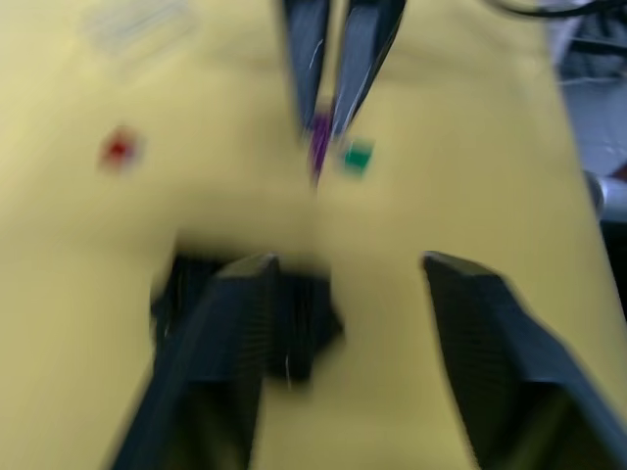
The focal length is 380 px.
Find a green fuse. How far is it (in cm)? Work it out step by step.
Position in the image: (358, 156)
Endpoints: (346, 152), (368, 160)
Size in pixels = √((368 - 346)² + (160 - 152)²) = 23 px
Real size ≈ 1.4 cm
Distance from the camera = focal length × real size / size in pixels = 380 × 1.4 / 23 = 23.1 cm
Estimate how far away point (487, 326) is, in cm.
6.5
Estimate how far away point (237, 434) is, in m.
0.064
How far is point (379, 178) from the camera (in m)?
0.215
